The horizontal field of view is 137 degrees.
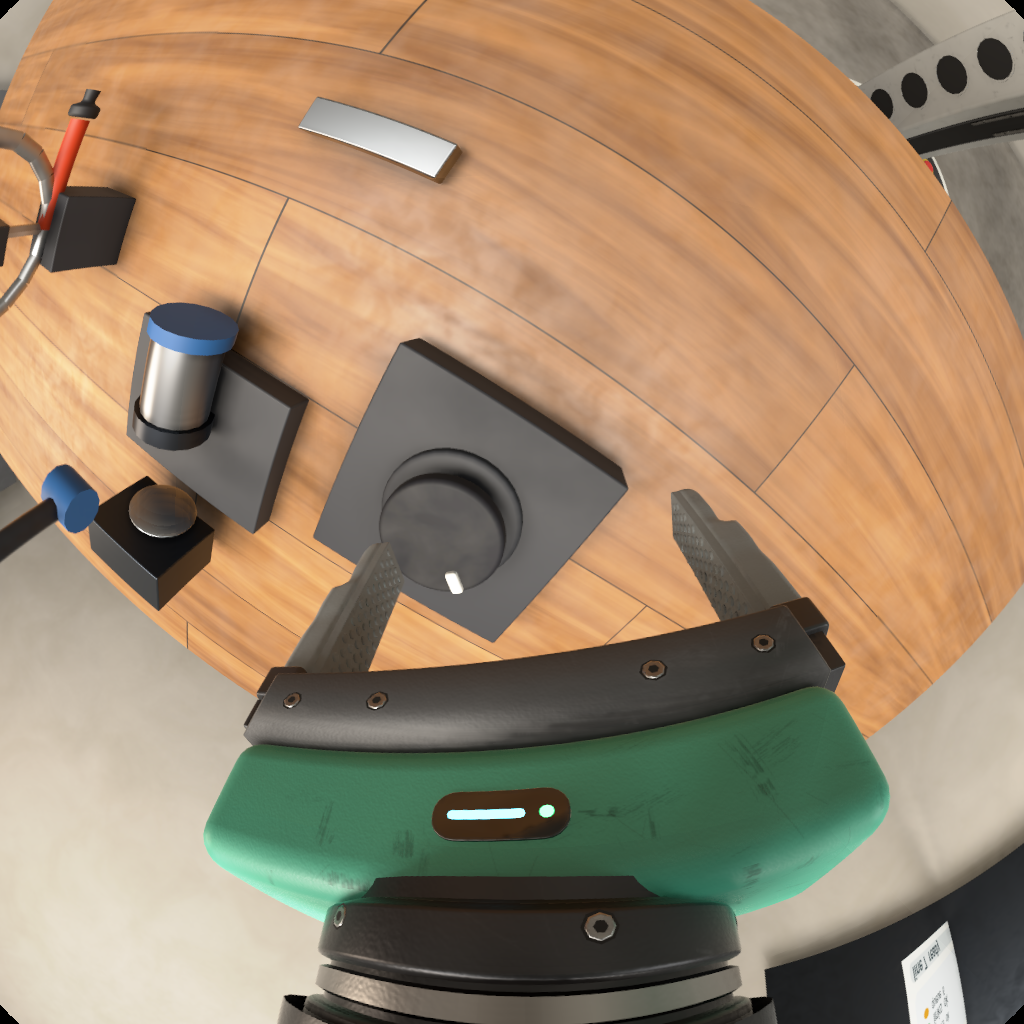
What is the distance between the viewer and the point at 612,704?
0.204ft

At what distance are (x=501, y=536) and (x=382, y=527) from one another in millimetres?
80

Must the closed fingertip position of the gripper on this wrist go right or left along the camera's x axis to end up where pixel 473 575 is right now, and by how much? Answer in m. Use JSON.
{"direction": "left", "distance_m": 0.033}

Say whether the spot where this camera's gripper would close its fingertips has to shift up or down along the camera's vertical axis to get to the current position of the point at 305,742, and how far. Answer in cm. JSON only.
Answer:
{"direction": "down", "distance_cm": 3.2}

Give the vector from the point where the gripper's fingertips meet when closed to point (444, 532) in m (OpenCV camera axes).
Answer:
(-0.050, 0.002, 0.107)

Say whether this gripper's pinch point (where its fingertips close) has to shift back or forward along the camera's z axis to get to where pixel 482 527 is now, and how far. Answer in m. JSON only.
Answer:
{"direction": "forward", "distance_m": 0.102}

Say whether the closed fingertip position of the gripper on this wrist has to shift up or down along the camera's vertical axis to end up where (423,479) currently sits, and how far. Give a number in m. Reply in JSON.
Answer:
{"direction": "up", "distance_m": 0.031}

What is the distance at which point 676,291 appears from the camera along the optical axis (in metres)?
0.253

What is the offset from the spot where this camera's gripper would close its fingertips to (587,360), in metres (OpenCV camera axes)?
(0.045, -0.116, 0.119)

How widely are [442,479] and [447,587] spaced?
0.262 ft

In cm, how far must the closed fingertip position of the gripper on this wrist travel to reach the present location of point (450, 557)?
12.7

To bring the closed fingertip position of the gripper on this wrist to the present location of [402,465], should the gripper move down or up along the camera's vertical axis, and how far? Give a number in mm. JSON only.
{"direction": "up", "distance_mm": 42}

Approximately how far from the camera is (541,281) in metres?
0.262

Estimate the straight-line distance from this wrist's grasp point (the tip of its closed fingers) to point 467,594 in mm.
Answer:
187

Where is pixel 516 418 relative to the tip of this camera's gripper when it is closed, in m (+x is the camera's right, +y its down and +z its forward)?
(-0.004, -0.070, 0.104)

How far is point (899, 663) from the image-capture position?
1.260 feet

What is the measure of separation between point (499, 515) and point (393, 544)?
7.5 centimetres

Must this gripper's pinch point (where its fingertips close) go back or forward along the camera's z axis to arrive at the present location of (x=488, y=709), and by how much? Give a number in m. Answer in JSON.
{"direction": "back", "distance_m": 0.098}

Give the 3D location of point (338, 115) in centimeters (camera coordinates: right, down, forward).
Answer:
(-12.4, -28.3, 19.4)

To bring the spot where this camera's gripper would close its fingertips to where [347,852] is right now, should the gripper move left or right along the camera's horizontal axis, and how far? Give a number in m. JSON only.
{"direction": "left", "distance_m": 0.030}
